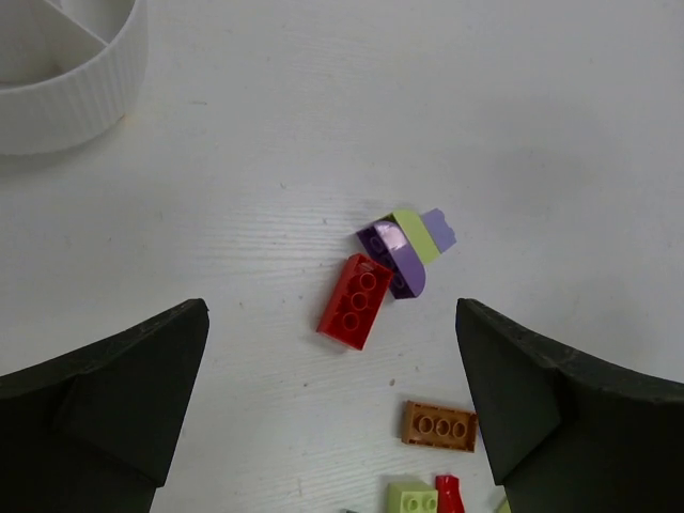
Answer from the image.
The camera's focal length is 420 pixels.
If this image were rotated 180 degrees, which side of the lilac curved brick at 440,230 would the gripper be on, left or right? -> right
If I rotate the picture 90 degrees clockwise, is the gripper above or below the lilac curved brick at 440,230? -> above
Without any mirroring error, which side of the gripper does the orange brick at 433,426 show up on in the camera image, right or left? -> right
